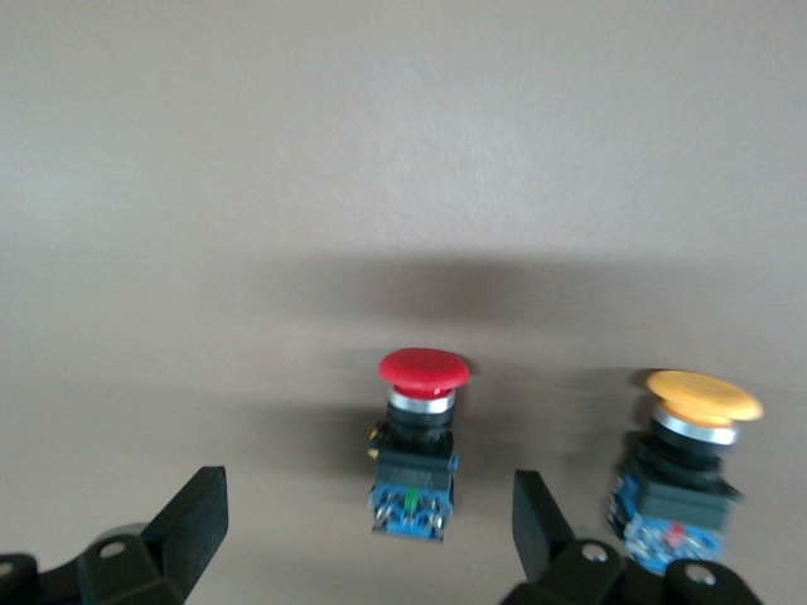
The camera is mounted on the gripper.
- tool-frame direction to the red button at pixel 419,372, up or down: up
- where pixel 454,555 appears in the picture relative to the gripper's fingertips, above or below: below
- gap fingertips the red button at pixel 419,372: 0.051 meters
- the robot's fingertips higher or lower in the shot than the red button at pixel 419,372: lower
